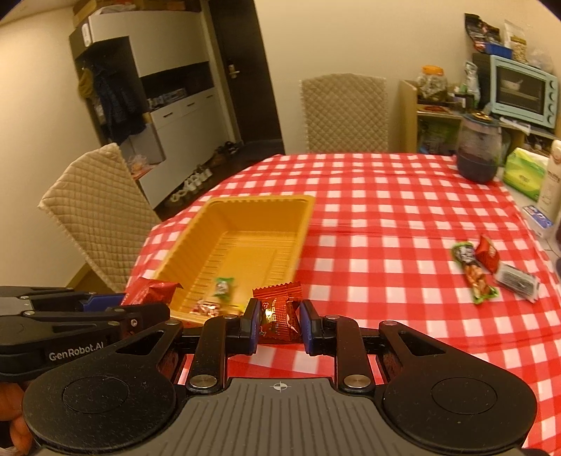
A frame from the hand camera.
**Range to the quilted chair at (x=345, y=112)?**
Around 115.4 cm

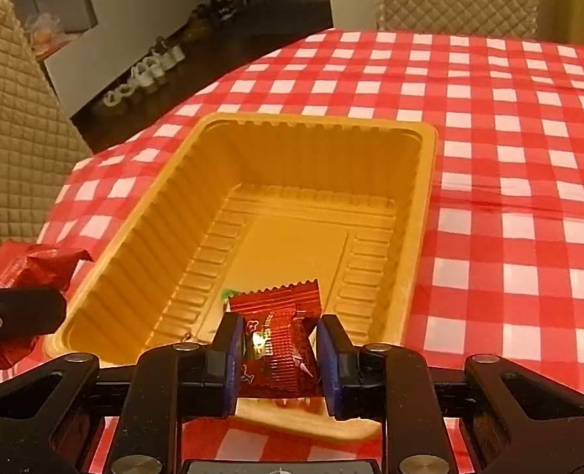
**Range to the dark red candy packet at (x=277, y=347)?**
Around 13.5 cm

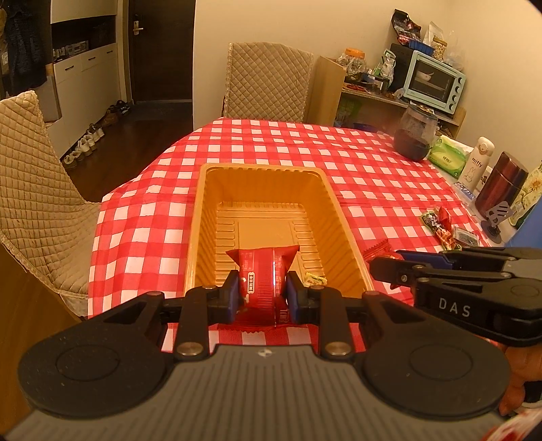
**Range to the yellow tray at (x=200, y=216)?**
Around 32.8 cm

